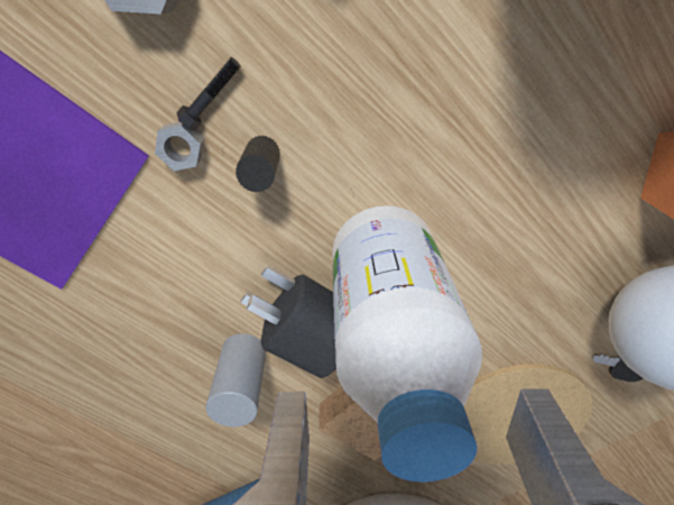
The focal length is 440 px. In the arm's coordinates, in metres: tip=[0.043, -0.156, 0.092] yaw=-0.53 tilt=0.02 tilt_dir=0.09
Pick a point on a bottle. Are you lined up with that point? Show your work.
Bottle: pixel (405, 342)
Going straight down, the gripper lands at: (406, 401)
Offset right in the picture ≈ 0.001 m
Offset up in the picture ≈ 0.012 m
Picture right, in the arm's axes = (cos(yaw), sin(yaw)) = (cos(-0.53), sin(-0.53)) = (0.863, -0.506)
Picture up, in the arm's axes = (-sin(yaw), cos(yaw)) = (0.506, 0.863)
Move = offset right * picture right + offset up * picture up = 0.001 * (0.863, -0.506) + 0.012 * (0.506, 0.863) = (0.007, 0.010) m
Goal = tip + move = (0.043, -0.156) + (0.007, 0.010) = (0.050, -0.146) m
Length of the move = sqrt(0.007^2 + 0.010^2) = 0.012 m
Lined up (within 0.02 m)? 0.012 < 0.02, so yes
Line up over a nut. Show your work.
Nut: pixel (173, 155)
Going straight down, the gripper lands at: (406, 401)
Offset right in the picture ≈ -0.097 m
Offset up in the picture ≈ 0.050 m
Picture right, in the arm's axes = (cos(yaw), sin(yaw)) = (cos(-0.53), sin(-0.53)) = (0.863, -0.506)
Picture up, in the arm's axes = (-sin(yaw), cos(yaw)) = (0.506, 0.863)
Move = offset right * picture right + offset up * picture up = -0.097 * (0.863, -0.506) + 0.050 * (0.506, 0.863) = (-0.058, 0.092) m
Goal = tip + move = (0.043, -0.156) + (-0.058, 0.092) = (-0.015, -0.064) m
Length of the move = sqrt((-0.058)^2 + 0.092^2) = 0.109 m
Lined up to begin with (within 0.02 m)? 0.109 >= 0.02, so no
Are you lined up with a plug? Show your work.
Plug: pixel (297, 322)
Going straight down, the gripper lands at: (406, 401)
Offset right in the picture ≈ -0.040 m
Offset up in the picture ≈ -0.026 m, after correcting for the viewing angle (in raw pixels, the point is above the landing spot)
Picture right, in the arm's axes = (cos(yaw), sin(yaw)) = (cos(-0.53), sin(-0.53)) = (0.863, -0.506)
Picture up, in the arm's axes = (-sin(yaw), cos(yaw)) = (0.506, 0.863)
Move = offset right * picture right + offset up * picture up = -0.040 * (0.863, -0.506) + (-0.026) * (0.506, 0.863) = (-0.048, -0.002) m
Goal = tip + move = (0.043, -0.156) + (-0.048, -0.002) = (-0.005, -0.158) m
Length of the move = sqrt((-0.048)^2 + (-0.002)^2) = 0.048 m
Lined up (within 0.02 m)? 0.048 >= 0.02, so no
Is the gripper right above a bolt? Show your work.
Bolt: pixel (206, 95)
Going straight down, the gripper lands at: (406, 401)
Offset right in the picture ≈ -0.076 m
Offset up in the picture ≈ 0.077 m
Picture right, in the arm's axes = (cos(yaw), sin(yaw)) = (cos(-0.53), sin(-0.53)) = (0.863, -0.506)
Picture up, in the arm's axes = (-sin(yaw), cos(yaw)) = (0.506, 0.863)
Move = offset right * picture right + offset up * picture up = -0.076 * (0.863, -0.506) + 0.077 * (0.506, 0.863) = (-0.027, 0.105) m
Goal = tip + move = (0.043, -0.156) + (-0.027, 0.105) = (0.016, -0.051) m
Length of the move = sqrt((-0.027)^2 + 0.105^2) = 0.108 m
Lined up (within 0.02 m)? 0.108 >= 0.02, so no
